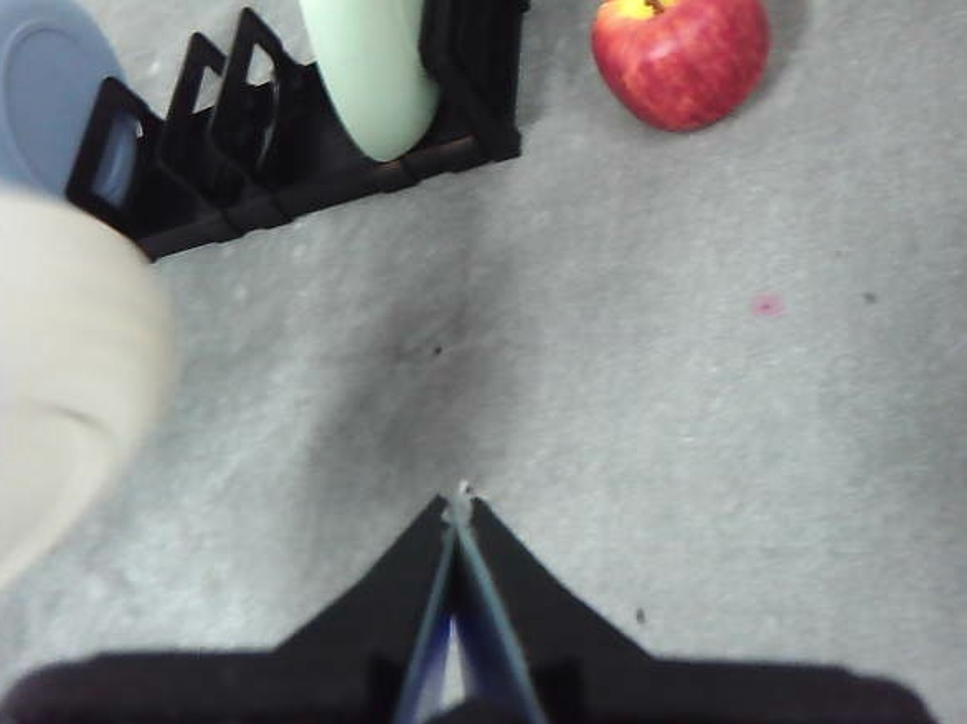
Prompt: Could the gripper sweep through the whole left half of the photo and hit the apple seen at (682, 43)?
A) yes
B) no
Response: B

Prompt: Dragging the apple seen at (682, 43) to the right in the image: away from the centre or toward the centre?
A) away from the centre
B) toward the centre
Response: A

